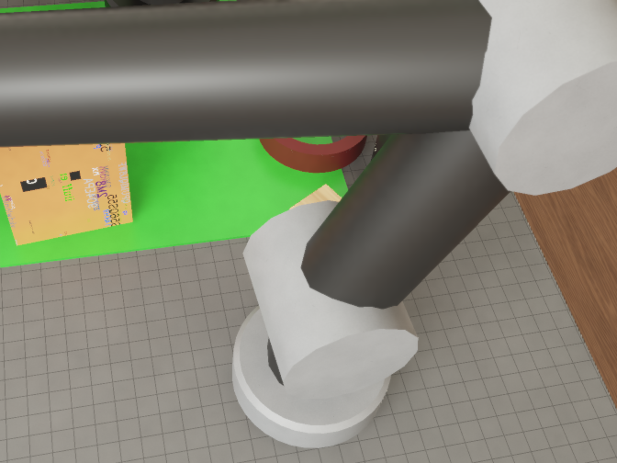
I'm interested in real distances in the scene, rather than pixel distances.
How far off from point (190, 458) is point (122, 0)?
0.436 metres

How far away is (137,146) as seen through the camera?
0.712 metres

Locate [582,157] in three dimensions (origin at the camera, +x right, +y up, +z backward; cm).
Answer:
(12.3, 3.3, -37.7)

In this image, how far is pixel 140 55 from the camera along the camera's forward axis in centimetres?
36.6

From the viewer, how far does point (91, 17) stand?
14.84 inches

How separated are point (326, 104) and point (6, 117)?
14.9 centimetres

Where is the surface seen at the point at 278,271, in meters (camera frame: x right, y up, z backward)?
(-0.018, -0.024, -0.493)

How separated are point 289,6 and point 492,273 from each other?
372 millimetres

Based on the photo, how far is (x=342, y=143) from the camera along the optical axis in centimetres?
70.8

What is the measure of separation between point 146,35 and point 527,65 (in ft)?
0.542

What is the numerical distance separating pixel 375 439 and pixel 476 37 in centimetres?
32.6

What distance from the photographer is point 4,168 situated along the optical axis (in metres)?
0.566

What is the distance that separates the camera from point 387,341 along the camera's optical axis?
48.0 cm

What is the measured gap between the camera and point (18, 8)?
2.612 ft

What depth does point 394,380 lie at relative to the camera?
61.3 cm

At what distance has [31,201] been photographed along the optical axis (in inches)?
23.75

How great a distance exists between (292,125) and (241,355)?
0.784 ft

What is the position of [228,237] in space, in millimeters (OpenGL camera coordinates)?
(-65, -5, -667)
